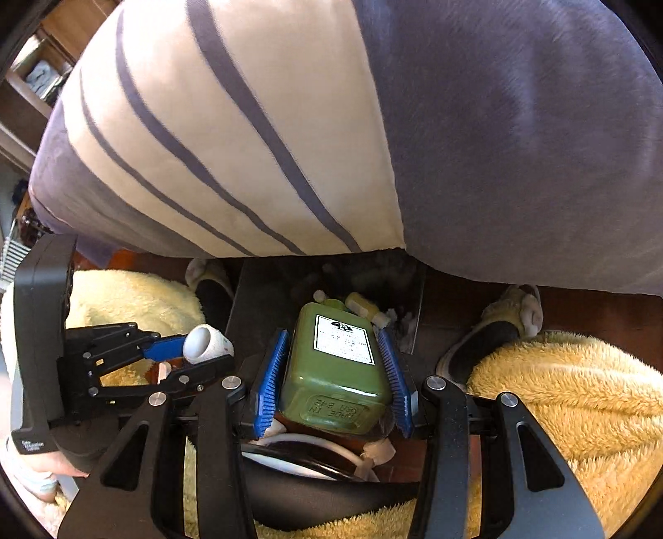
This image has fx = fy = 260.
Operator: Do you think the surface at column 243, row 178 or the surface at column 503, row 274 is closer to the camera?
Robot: the surface at column 243, row 178
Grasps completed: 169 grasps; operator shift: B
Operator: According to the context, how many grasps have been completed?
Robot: 169 grasps
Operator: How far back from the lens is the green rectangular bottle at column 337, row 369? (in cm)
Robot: 8.9 cm
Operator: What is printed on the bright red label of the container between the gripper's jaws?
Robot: The label on that container is white, not red.
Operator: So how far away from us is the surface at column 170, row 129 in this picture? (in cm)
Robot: 8.5 cm
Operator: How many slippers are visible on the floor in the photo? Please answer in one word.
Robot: Two
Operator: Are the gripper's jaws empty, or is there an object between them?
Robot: There is an object between the gripper's jaws.
